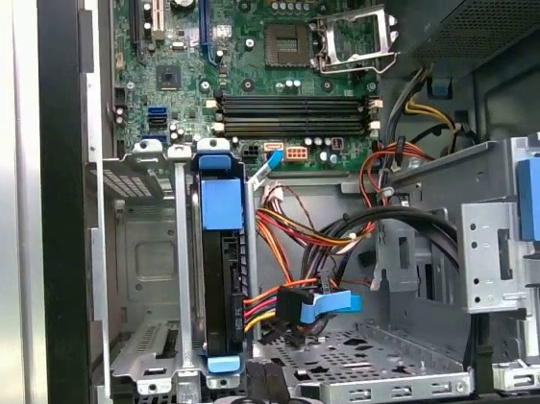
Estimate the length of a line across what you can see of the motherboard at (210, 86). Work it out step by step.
Real size ≈ 24.1 cm
Opposite edges: (115, 86), (377, 86)
Size in the image = 377 − 115 = 262 px
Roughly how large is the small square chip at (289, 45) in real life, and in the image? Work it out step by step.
Real size ≈ 4.1 cm
Opposite edges: (265, 45), (308, 45)
Size in the image = 308 − 265 = 43 px
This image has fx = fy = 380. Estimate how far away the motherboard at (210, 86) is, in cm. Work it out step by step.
Distance = focal length × real size / size in the image = 380 × 24.1 / 262 = 35.0 cm
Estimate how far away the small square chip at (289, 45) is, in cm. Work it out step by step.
Distance = focal length × real size / size in the image = 380 × 4.1 / 43 = 36.2 cm
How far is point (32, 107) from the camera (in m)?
0.346
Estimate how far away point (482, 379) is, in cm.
20.0
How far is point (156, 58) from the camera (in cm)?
34.1
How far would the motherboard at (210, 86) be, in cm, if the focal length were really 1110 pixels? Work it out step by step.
Distance = focal length × real size / size in the image = 1110 × 24.1 / 262 = 102.1 cm
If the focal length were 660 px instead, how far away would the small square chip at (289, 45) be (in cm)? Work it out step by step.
Distance = focal length × real size / size in the image = 660 × 4.1 / 43 = 62.9 cm
